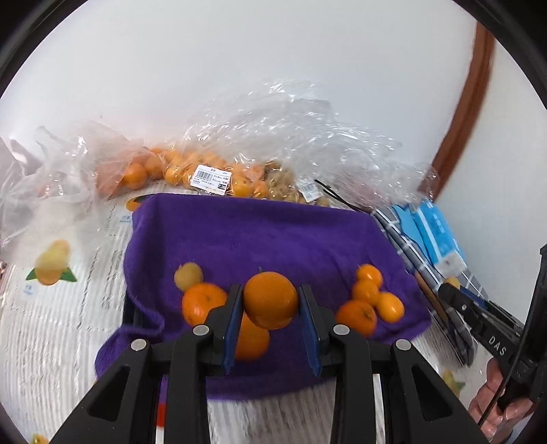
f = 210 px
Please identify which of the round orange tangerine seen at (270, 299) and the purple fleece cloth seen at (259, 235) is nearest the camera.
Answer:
I'd say the round orange tangerine.
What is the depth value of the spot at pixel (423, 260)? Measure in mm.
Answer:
I'd say 257 millimetres.
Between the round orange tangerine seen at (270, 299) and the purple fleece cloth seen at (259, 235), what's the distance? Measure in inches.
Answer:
The distance is about 6.5 inches.
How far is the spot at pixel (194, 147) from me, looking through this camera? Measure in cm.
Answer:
29.9 centimetres or so.
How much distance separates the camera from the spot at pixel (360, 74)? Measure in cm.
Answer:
Estimated at 29.9 centimetres.
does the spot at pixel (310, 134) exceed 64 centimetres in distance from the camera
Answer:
No
